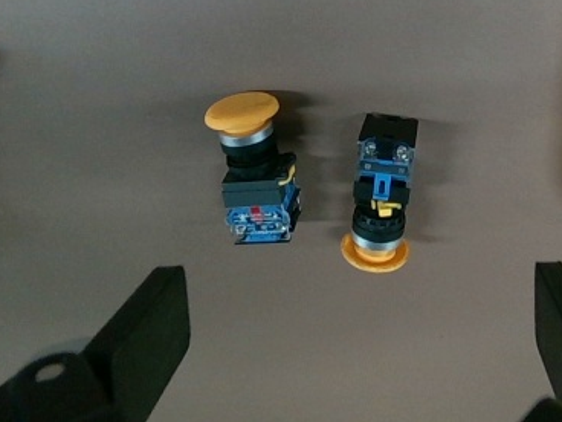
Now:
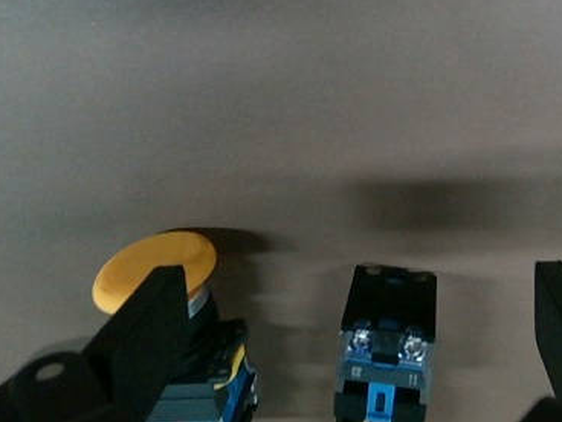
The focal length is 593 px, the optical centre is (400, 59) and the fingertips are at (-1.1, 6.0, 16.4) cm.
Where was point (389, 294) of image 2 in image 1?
[387, 127]
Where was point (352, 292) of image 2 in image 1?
[364, 127]
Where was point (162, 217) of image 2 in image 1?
[240, 85]
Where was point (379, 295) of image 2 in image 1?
[381, 127]
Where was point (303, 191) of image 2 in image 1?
[333, 66]
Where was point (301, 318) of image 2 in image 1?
[331, 151]
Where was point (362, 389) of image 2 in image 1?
[371, 179]
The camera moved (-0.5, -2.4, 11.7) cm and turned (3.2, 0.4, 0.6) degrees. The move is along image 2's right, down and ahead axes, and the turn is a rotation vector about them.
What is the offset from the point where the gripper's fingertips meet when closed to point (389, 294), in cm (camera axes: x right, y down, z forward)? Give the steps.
Match in image 1: (387, 127)
Lens distortion: small
Without the rotation = (387, 127) rotated by (-3.2, -0.4, -0.6) degrees = (384, 161)
Parallax in y = 161 - 294 = -133 px
Pixels from centre = 161 - 59 = 102 px
Depth = (focal length * move down - pixels from centre * move ahead) / parallax = (593 * (-2.4) - 102 * 11.7) / (-133) = (-1423.2 - 1193.4) / (-133) = -2616.6 / (-133) = 19.7 cm
Right of the camera = (x - centre x) * depth / focal length = (389 - 400) * 19.7 / 593 = -0.4 cm
Down from the camera = (y - centre y) * depth / focal length = (294 - 59) * 19.7 / 593 = 7.8 cm
From the fingertips = (right, down, depth) - fingertips = (-0.4, 7.8, 19.7) - (-1.1, 6.0, 16.4) = (0.7, 1.8, 3.3) cm
Would the fingertips close on that exact spot? no
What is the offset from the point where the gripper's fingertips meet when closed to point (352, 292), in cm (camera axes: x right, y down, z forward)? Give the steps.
Match in image 1: (364, 127)
Lens distortion: small
Without the rotation = (364, 127) rotated by (-3.2, -0.4, -0.6) degrees = (360, 161)
Parallax in y = 161 - 292 = -131 px
Pixels from centre = 161 - 59 = 102 px
Depth = (focal length * move down - pixels from centre * move ahead) / parallax = (593 * (-2.4) - 102 * 11.7) / (-131) = (-1423.2 - 1193.4) / (-131) = -2616.6 / (-131) = 20.0 cm
Right of the camera = (x - centre x) * depth / focal length = (352 - 400) * 20.0 / 593 = -1.6 cm
Down from the camera = (y - centre y) * depth / focal length = (292 - 59) * 20.0 / 593 = 7.9 cm
From the fingertips = (right, down, depth) - fingertips = (-1.6, 7.9, 20.0) - (-1.1, 6.0, 16.4) = (-0.5, 1.9, 3.6) cm
Would the fingertips close on that exact spot? no
